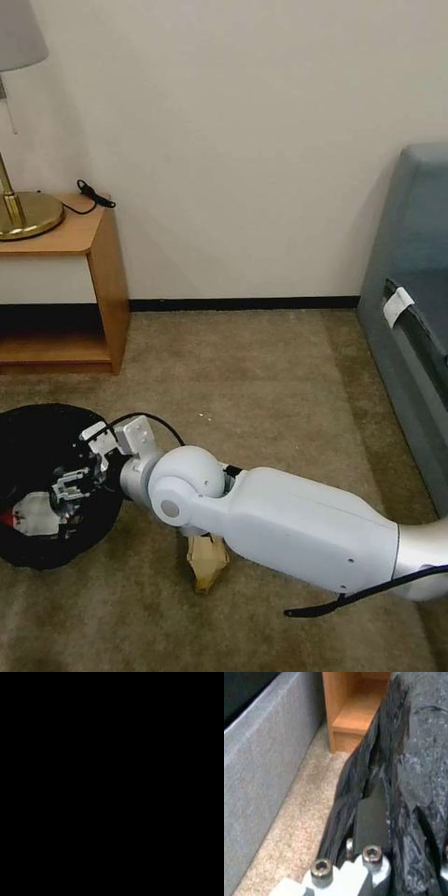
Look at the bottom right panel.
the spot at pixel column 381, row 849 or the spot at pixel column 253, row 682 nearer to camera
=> In the comparison between the spot at pixel column 381, row 849 and the spot at pixel column 253, row 682, the closer to the camera is the spot at pixel column 381, row 849.
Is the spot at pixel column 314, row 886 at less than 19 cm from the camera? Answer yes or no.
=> yes
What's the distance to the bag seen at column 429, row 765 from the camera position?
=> The estimated depth of the bag seen at column 429, row 765 from the camera is 10.0 cm.
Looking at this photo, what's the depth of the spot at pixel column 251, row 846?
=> From the lens, the spot at pixel column 251, row 846 is about 52.2 cm away.
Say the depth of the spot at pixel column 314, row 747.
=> The depth at the spot at pixel column 314, row 747 is 78.2 cm.
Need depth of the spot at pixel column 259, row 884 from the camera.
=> The estimated depth of the spot at pixel column 259, row 884 from the camera is 49.3 cm.
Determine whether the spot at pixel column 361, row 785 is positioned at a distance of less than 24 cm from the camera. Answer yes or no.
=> yes
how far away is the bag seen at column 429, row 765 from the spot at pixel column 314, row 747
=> The real-world distance between the spot at pixel column 314, row 747 and the bag seen at column 429, row 765 is approximately 69.3 cm.
